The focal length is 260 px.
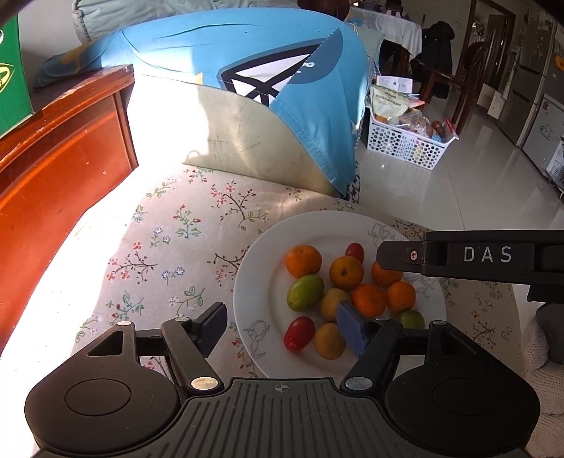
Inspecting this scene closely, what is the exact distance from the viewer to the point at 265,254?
25.0 cm

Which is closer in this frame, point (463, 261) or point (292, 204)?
point (463, 261)

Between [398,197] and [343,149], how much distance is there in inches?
29.87

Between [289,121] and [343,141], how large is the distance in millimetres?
63

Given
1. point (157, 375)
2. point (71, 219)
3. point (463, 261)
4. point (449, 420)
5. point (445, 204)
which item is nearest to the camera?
point (449, 420)

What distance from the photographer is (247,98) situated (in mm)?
258

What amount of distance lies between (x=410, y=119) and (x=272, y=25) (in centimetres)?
98.8

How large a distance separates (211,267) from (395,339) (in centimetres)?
19.8

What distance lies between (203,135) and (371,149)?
101.2cm

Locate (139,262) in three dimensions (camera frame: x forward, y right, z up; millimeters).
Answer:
(247, -150, -20)

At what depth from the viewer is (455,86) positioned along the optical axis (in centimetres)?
134.5

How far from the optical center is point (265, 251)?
0.251 metres

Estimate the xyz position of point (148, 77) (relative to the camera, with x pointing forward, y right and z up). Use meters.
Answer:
(0.263, -0.176, 0.218)

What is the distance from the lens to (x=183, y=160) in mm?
347

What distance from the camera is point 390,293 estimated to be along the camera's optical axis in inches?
8.51

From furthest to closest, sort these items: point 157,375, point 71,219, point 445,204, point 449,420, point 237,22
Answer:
point 445,204 → point 71,219 → point 237,22 → point 157,375 → point 449,420

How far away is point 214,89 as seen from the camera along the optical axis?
10.15 inches

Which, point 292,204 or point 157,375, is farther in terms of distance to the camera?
point 292,204

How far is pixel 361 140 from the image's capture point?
3.798 feet

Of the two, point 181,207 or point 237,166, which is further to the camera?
point 237,166

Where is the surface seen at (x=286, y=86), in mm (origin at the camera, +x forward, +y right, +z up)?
(236, 4, 161)

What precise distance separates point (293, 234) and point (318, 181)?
0.285 feet

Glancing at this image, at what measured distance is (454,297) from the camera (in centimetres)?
24.5
